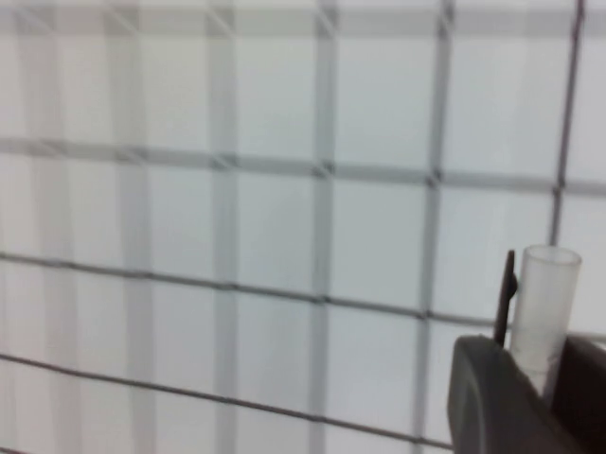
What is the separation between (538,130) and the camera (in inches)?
9.18

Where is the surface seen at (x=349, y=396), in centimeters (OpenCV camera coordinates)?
(2.4, 7.7, 27.2)

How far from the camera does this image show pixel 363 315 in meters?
0.265

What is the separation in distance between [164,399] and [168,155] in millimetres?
129

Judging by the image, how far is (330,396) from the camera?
27.5cm

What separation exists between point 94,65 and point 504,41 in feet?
0.654

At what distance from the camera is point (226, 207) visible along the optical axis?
0.280 m

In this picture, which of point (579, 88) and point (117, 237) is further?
point (117, 237)

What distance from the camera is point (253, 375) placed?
0.287 meters

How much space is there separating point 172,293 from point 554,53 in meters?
0.207

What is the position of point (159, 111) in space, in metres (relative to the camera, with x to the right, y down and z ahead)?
(-0.070, -0.062, 0.287)

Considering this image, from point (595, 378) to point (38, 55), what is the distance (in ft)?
1.013

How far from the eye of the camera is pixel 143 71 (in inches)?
11.37

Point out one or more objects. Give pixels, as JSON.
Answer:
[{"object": "translucent cap", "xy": [547, 302]}]

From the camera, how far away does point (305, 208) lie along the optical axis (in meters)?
0.268

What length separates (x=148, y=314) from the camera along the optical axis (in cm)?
30.3

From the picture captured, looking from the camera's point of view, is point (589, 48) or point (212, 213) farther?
point (212, 213)
